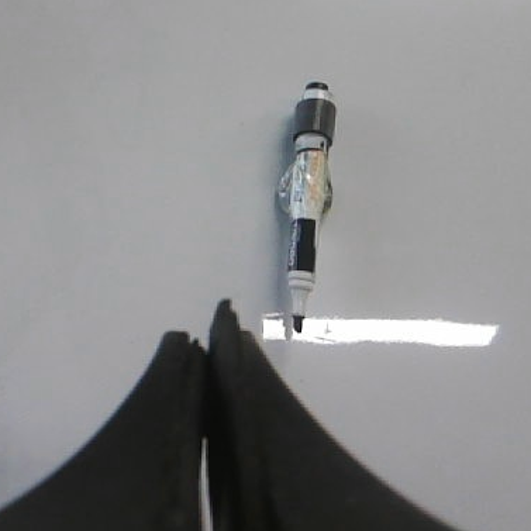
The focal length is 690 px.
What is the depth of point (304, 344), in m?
0.376
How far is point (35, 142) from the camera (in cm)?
40.7
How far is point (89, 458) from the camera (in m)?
0.075
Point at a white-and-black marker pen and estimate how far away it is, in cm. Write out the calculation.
Position in the image: (304, 186)
Opposite edges: (299, 331), (310, 84)
Size in the image = √((310 − 299)² + (331 − 84)²) = 247 px
True size ≈ 14.2 cm
Depth = focal length × true size / size in the image = 690 × 14.2 / 247 = 39.7 cm
